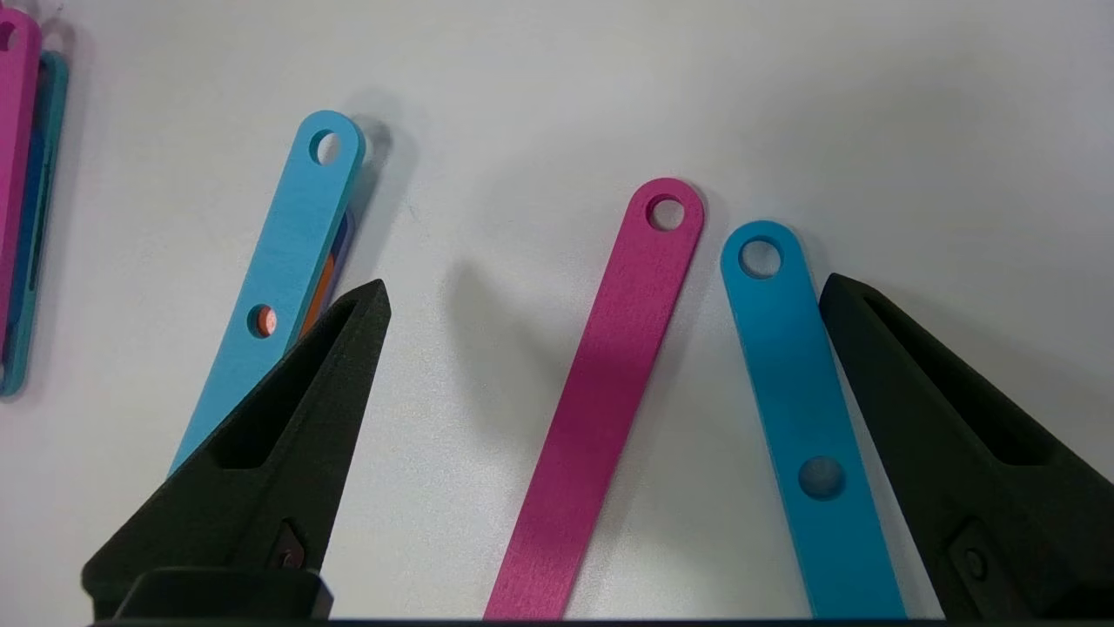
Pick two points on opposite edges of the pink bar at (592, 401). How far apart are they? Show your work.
Actual size ≈ 1.8 cm
Opposite edges: (563, 391), (634, 417)
Size in pixels = √((634 - 563)² + (417 - 391)²) = 76 px
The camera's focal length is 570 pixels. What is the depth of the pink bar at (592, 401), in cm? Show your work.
Distance = focal length · actual size / size in pixels = 570 · 1.8 / 76 = 13.5 cm
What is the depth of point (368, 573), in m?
0.156
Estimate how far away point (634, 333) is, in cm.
13.6
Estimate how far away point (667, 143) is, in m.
0.142
